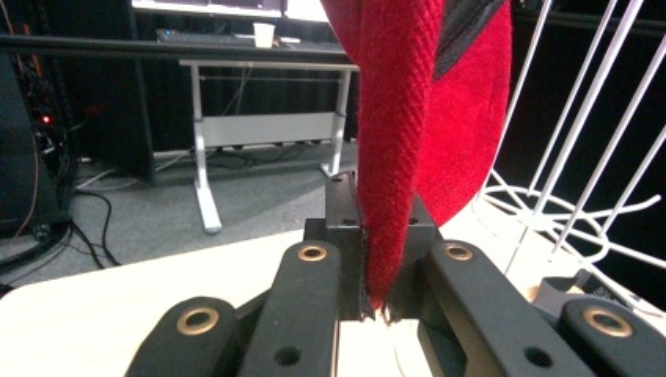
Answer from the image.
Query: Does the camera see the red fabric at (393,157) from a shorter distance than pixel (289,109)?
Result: Yes.
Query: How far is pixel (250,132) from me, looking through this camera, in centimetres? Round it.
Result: 171 centimetres.
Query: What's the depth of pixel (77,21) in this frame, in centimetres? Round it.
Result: 134 centimetres.
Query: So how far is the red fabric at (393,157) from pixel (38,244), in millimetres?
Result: 1637 millimetres.
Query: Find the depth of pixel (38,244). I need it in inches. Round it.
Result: 49 inches.
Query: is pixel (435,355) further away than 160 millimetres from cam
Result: No.
